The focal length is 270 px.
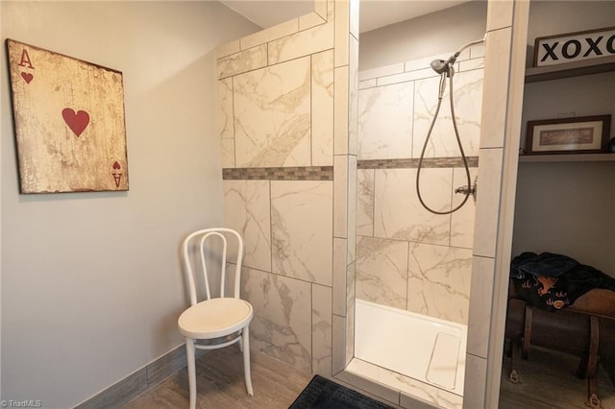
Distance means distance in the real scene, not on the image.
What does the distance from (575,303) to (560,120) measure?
45.2 inches

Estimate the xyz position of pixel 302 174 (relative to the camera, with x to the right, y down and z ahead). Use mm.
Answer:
(-32, -184, 1631)

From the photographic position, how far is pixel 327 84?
4.86 ft

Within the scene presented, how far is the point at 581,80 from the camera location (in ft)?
5.60

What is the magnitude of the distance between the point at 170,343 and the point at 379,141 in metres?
2.17

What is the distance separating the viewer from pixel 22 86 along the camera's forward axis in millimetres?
1114

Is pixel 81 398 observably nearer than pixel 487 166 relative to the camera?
No

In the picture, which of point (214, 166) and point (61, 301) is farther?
point (214, 166)

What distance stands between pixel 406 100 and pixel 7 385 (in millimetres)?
2808

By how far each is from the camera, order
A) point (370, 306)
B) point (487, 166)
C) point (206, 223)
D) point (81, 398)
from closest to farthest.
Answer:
1. point (487, 166)
2. point (81, 398)
3. point (206, 223)
4. point (370, 306)

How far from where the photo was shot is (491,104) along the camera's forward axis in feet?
3.51

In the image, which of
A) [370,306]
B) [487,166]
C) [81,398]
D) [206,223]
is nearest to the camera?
[487,166]

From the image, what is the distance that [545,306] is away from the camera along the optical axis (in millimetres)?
1606

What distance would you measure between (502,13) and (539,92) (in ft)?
3.83

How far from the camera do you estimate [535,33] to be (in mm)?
1790

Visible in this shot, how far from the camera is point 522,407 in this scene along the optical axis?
4.75 ft

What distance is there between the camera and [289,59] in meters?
1.59

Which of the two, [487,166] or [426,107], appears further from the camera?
[426,107]

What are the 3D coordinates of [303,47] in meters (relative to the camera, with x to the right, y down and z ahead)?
(-0.02, -0.90, 1.54)

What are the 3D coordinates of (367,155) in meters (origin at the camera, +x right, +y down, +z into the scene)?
(0.53, -0.44, 2.37)

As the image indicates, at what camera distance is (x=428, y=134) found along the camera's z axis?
190cm

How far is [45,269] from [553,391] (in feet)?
8.98

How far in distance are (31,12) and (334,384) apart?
2.35 meters
